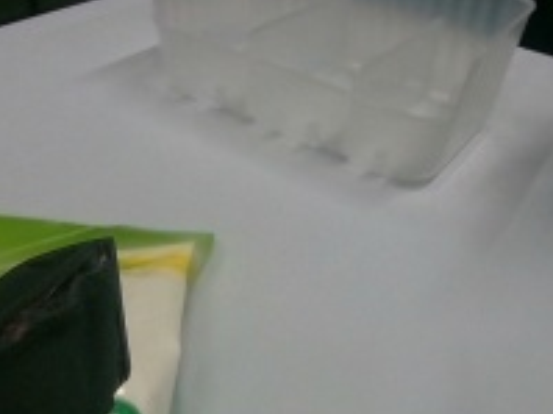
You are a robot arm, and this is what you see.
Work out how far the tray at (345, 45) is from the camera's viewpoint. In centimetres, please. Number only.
48.9
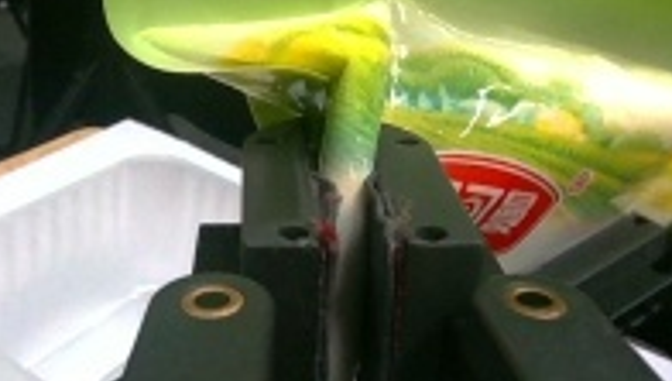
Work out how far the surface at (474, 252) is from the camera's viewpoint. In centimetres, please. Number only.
7.7
